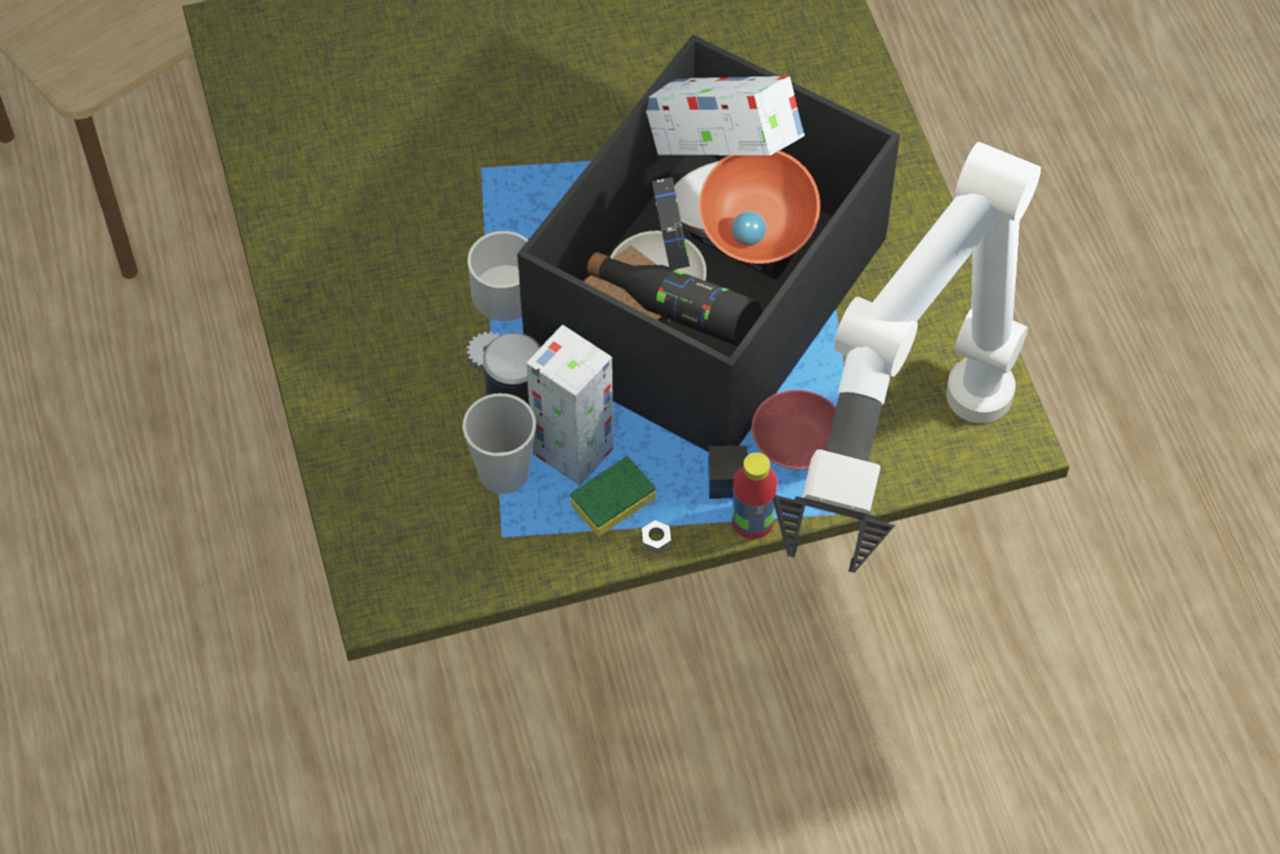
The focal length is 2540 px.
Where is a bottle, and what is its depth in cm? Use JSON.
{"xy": [681, 297], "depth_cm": 307.6}
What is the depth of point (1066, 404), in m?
4.16
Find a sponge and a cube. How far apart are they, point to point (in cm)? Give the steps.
Sponge: pixel (612, 496), depth ≈ 308.1 cm
Cube: pixel (724, 469), depth ≈ 307.9 cm
Offset in the image plane ≈ 13.9 cm
Depth offset = 308.1 - 307.9 = 0.2 cm
Distance = √(offset in the image plane² + depth offset²) = √(13.9² + 0.2²) = 13.9 cm
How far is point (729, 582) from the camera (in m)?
3.99
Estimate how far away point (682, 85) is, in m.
3.17
